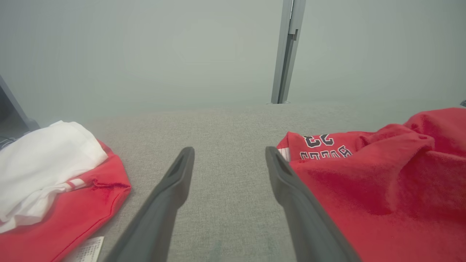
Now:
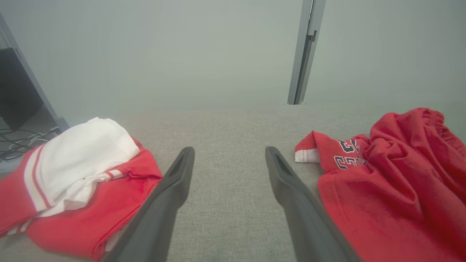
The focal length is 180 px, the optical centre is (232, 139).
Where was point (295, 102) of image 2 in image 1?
[278, 101]
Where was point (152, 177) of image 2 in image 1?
[119, 186]
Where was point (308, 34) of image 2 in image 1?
[289, 33]
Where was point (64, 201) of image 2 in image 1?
[16, 216]
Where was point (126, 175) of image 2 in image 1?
[90, 184]
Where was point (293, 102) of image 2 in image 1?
[276, 101]
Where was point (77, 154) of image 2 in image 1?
[34, 163]
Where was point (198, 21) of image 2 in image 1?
[177, 18]
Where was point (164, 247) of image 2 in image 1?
on the gripper
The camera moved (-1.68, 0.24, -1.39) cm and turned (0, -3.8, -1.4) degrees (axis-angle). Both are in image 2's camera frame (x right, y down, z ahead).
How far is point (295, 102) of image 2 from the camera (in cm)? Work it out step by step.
Match in image 1: (278, 101)
Lens distortion: small
With the camera's turn undone = (278, 101) rotated by (0, 3.8, 1.4) degrees = (292, 102)
Parallax in x = 292 - 295 = -3 px, too small to triangulate
Depth: about 74.8 cm
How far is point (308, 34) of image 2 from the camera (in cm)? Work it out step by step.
Match in image 1: (289, 33)
Lens distortion: small
With the camera's turn undone = (289, 33) rotated by (0, 3.8, 1.4) degrees = (305, 32)
Parallax in x = 305 - 308 = -3 px, too small to triangulate
Depth: about 60.1 cm
